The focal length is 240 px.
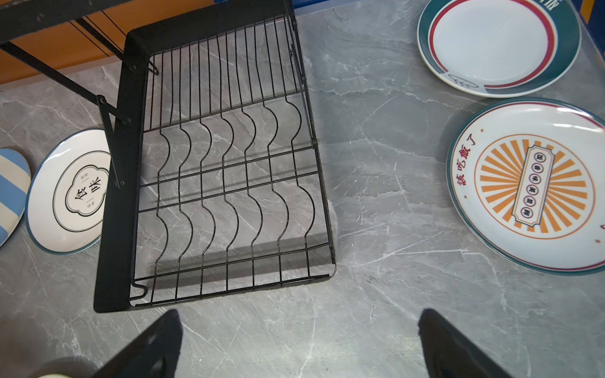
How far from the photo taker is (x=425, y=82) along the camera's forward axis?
0.363 meters

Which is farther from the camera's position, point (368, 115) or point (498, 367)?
point (368, 115)

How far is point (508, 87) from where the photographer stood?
32.6 cm

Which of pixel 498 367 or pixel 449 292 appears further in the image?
pixel 449 292

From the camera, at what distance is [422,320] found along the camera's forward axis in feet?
0.318

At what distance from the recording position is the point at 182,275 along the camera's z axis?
0.347m

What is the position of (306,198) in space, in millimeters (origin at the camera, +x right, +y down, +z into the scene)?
(6, 12, 345)

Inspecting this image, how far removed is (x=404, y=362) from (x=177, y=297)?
304mm

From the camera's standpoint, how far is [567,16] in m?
0.330

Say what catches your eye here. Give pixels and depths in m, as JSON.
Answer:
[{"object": "dish rack", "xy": [117, 236], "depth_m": 0.318}]

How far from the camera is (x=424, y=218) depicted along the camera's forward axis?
315 mm

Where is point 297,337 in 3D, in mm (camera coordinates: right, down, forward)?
(-7, 175, 304)

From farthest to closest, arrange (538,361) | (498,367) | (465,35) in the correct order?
(465,35), (538,361), (498,367)

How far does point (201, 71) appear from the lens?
0.429m

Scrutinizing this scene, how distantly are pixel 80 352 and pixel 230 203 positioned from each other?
11.52 inches

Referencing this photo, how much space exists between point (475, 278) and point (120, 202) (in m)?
0.469

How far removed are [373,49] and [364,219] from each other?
10.31 inches

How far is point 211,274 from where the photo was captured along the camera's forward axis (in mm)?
340
